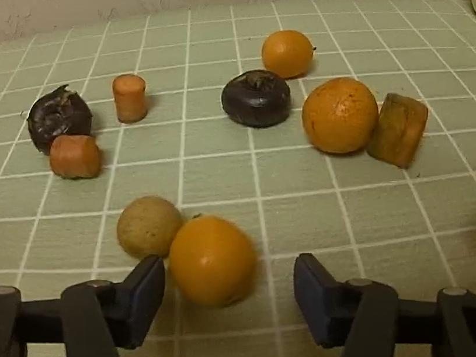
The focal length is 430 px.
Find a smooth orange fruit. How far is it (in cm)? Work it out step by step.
Location: (341, 110)
Endpoints: (302, 115), (378, 115)
Apparent span = 378 - 302 = 76 px
Real span ≈ 3.7 cm
Distance = focal length × real span / apparent span = 430 × 3.7 / 76 = 20.9 cm
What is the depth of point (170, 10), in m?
0.40
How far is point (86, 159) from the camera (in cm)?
20.8
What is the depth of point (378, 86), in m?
0.27
